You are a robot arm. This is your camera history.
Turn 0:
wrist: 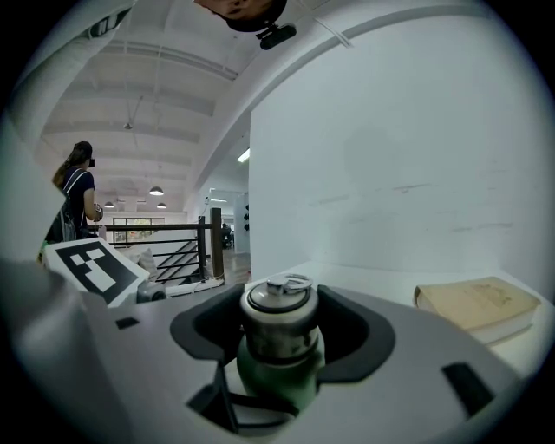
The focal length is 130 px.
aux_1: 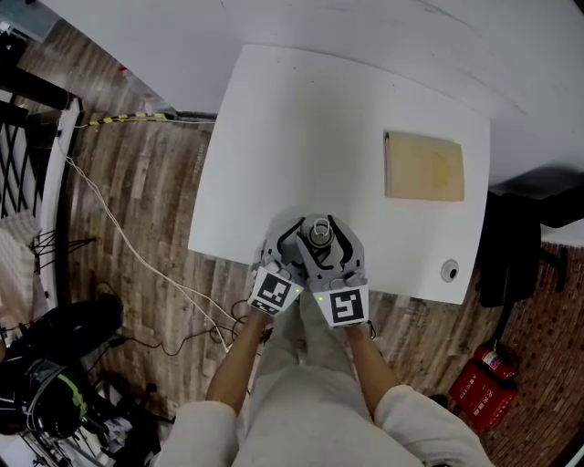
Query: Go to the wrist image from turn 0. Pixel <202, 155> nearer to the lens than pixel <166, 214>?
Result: Yes.
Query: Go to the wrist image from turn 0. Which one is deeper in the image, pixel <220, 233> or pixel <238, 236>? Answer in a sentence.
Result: Pixel <238, 236> is more distant.
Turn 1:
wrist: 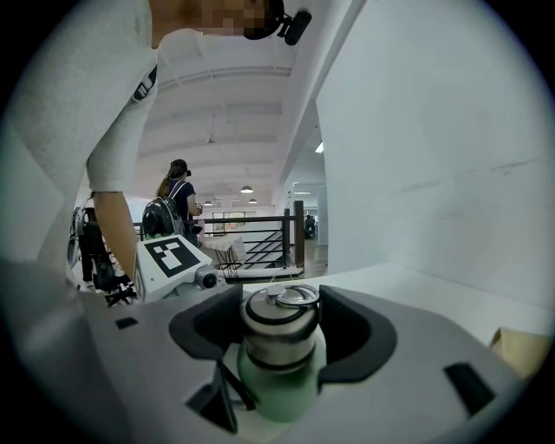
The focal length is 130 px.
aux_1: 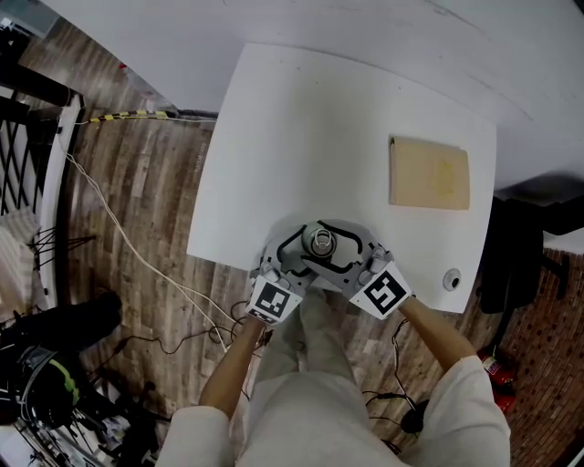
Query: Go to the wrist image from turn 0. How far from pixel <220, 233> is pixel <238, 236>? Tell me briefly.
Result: Looks like 2.93m.
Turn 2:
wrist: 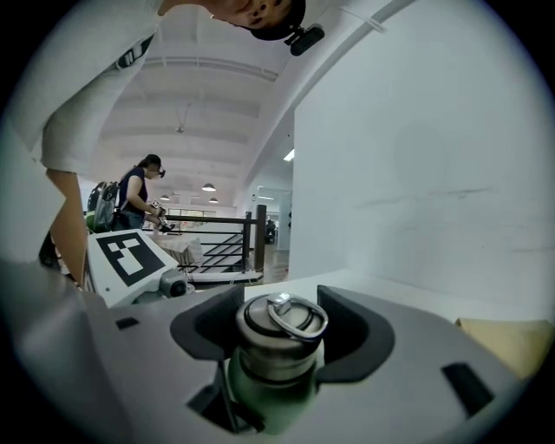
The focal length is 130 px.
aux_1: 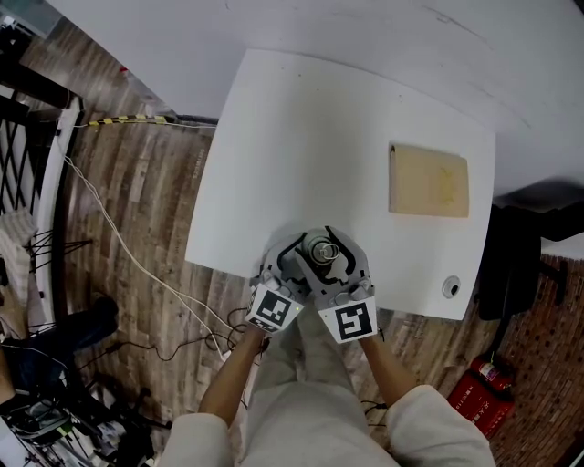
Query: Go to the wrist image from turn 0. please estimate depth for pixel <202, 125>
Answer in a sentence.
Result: I'd estimate 2.84m.
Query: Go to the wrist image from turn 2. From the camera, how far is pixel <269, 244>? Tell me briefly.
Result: About 5.22m from the camera.
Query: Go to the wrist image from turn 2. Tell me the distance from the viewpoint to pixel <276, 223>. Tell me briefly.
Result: 5.19m or so.
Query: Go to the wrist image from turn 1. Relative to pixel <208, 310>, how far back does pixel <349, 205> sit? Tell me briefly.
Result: Around 0.66m deeper.
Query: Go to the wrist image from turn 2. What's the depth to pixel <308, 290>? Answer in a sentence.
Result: Its depth is about 0.35m.
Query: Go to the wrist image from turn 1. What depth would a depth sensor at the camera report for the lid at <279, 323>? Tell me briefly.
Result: Depth: 0.07m.
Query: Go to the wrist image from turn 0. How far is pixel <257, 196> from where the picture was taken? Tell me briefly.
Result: 0.97m from the camera.
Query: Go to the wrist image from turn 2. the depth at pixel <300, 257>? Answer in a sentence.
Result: It's 0.91m away.
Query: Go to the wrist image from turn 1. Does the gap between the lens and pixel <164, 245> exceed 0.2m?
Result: No.
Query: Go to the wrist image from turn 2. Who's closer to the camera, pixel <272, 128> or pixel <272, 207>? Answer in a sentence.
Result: That's pixel <272, 128>.
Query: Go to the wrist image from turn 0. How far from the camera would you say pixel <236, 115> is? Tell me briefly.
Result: Around 1.24m.
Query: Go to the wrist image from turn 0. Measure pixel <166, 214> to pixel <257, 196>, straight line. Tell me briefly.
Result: Roughly 6.00m in a straight line.
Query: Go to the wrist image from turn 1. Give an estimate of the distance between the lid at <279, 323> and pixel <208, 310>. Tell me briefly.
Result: Roughly 0.04m in a straight line.
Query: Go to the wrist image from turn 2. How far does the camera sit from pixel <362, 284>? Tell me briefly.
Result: Around 0.36m.
